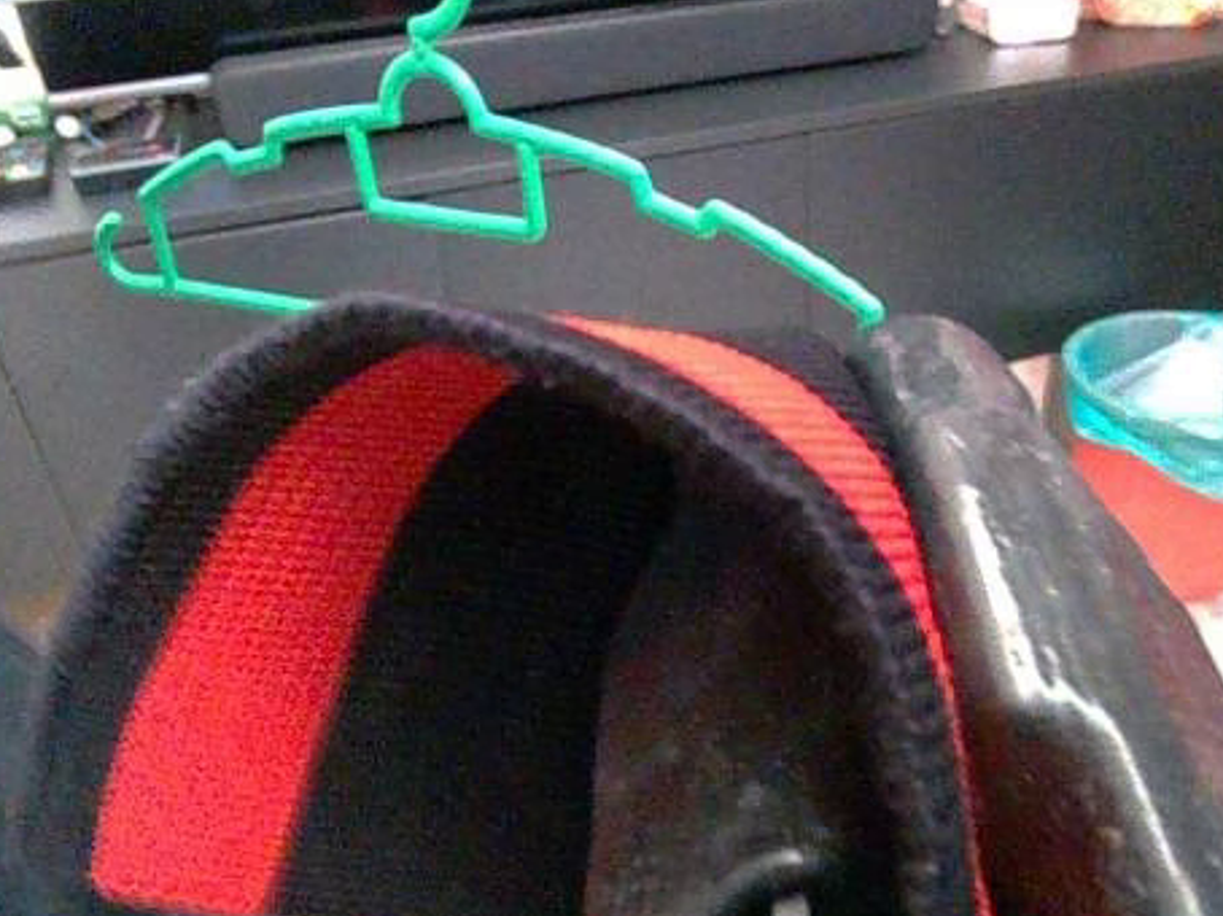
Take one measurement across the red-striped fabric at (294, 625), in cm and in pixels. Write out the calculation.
True size ≈ 1.3 cm
Edges: (195, 580), (352, 652)
Size in the image = √((352 - 195)² + (652 - 580)²) = 173 px
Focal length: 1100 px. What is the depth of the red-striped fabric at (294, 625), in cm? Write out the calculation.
Distance = focal length × true size / size in the image = 1100 × 1.3 / 173 = 8.3 cm
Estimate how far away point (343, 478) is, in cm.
7.7
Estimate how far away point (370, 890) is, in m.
0.09
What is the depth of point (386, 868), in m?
0.09
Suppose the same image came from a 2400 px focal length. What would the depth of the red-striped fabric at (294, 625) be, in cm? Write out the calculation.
Distance = focal length × true size / size in the image = 2400 × 1.3 / 173 = 18.0 cm
